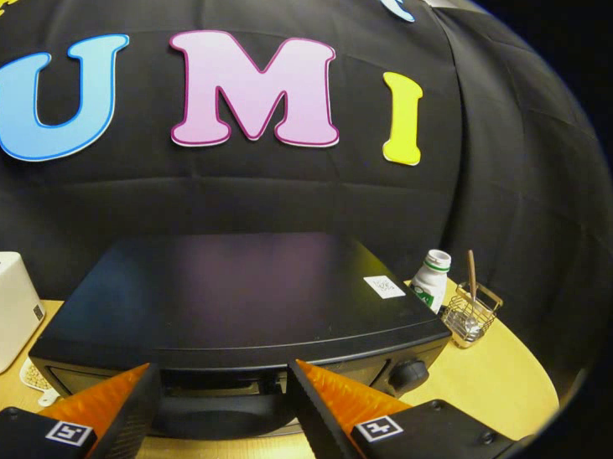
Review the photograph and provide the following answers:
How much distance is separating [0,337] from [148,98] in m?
0.556

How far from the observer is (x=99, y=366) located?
0.106 metres

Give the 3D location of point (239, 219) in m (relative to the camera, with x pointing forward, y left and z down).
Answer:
(0.580, 0.143, -0.027)

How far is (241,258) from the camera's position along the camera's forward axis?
265 millimetres

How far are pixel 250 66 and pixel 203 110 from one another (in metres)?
0.156

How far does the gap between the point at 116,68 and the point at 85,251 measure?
46.3cm

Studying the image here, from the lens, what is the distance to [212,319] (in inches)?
6.76

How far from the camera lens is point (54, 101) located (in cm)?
31.3

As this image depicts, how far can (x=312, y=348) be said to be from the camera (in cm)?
16.0

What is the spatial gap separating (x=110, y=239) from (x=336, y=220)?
20.91 inches

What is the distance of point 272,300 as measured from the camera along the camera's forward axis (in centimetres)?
20.5

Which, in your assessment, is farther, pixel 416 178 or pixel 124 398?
pixel 416 178

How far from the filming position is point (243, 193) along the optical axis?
564mm

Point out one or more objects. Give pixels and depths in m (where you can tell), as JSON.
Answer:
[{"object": "white bottle", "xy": [432, 279], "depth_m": 0.355}, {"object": "black toaster oven", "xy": [236, 296], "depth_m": 0.203}, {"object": "wire basket", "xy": [470, 317]}, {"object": "round knob", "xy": [407, 374], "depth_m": 0.181}]

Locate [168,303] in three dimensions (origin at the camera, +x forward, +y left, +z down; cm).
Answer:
(17.8, 10.0, 6.3)

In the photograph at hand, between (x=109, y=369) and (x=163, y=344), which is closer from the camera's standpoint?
(x=109, y=369)

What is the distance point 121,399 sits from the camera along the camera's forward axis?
0.072 metres

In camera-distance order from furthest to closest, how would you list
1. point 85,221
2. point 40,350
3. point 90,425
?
point 85,221, point 40,350, point 90,425
